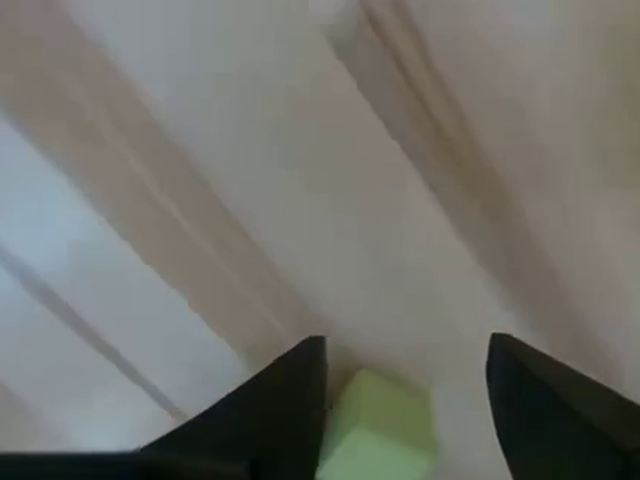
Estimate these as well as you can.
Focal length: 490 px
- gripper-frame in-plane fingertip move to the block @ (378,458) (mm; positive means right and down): -6, 55
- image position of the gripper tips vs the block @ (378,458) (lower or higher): higher
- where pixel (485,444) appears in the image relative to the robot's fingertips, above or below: below
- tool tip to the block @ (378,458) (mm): 63
